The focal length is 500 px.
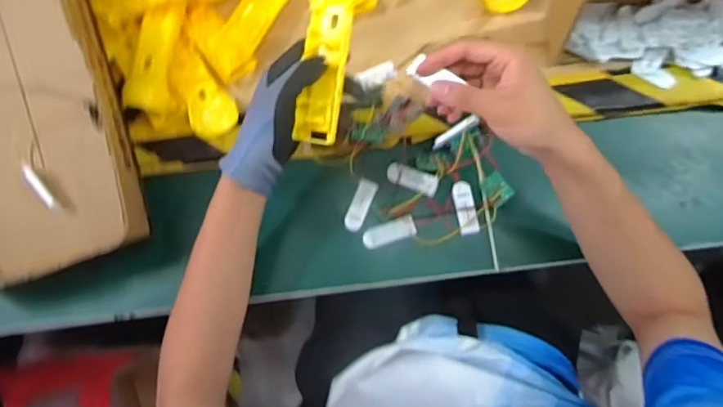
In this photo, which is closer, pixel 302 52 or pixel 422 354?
pixel 302 52

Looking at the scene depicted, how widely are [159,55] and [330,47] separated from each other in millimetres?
219

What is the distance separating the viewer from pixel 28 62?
0.552m

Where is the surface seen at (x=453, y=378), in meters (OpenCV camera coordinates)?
(0.098, 0.188, 0.531)

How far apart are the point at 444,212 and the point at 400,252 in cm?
7.0

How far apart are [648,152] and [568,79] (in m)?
0.129

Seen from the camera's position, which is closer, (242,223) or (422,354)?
(242,223)

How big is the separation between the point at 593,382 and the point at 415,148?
565mm

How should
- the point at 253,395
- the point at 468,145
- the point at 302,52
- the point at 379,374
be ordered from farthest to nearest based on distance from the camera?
the point at 253,395, the point at 468,145, the point at 379,374, the point at 302,52

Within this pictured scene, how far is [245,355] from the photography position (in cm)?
120.6

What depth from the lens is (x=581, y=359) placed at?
2.858 feet

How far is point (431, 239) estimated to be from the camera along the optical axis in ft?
1.832

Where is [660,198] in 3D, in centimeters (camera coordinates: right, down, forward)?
(34.2, -0.6, 56.7)

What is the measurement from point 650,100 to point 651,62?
4.4 cm

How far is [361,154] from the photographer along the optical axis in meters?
0.569

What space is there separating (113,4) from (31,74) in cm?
12.0

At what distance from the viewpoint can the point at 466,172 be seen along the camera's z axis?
22.47 inches

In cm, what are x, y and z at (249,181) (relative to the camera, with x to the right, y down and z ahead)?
(-10.5, -2.1, 46.6)

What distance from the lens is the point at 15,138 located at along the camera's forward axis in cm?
53.9

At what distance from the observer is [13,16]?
54.6cm

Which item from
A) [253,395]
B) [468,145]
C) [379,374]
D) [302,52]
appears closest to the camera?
[302,52]

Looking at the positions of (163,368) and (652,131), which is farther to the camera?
(652,131)

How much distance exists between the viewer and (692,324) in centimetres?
46.6
